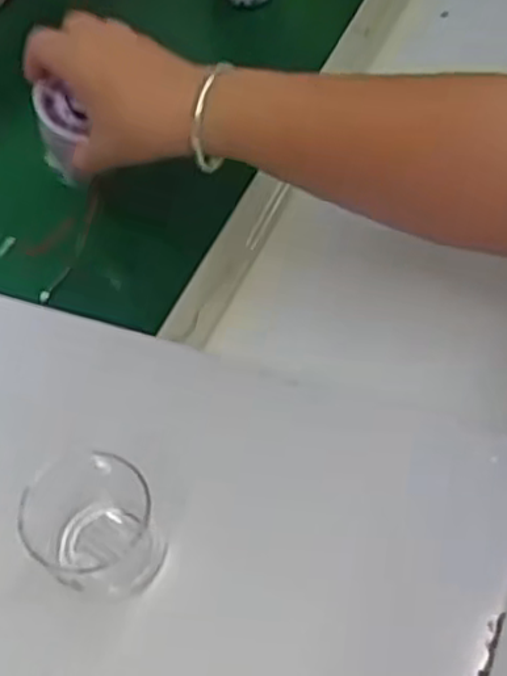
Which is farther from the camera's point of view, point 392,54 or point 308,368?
point 392,54

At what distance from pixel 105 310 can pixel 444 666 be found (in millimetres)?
414

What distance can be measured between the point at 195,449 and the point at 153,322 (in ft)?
0.847

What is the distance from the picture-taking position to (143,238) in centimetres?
64.0

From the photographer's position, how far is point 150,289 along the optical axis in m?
0.671

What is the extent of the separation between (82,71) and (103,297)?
0.217 metres

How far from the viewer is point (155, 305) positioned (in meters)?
0.682

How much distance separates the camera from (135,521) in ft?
1.394

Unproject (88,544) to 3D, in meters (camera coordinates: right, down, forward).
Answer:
(-0.083, 0.105, 0.420)

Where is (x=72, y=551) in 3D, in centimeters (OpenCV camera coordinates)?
(-9.2, 10.9, 42.1)

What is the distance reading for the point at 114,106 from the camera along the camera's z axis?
0.487 meters

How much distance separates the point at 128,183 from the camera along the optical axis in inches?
24.42

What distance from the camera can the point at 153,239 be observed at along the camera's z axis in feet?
2.104

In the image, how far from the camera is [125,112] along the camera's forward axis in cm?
49.0

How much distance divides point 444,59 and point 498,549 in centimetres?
46.1

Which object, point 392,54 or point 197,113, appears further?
point 392,54

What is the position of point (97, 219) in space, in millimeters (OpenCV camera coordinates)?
(-112, -84, 625)

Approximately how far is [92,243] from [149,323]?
87mm

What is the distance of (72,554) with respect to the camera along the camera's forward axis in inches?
16.55
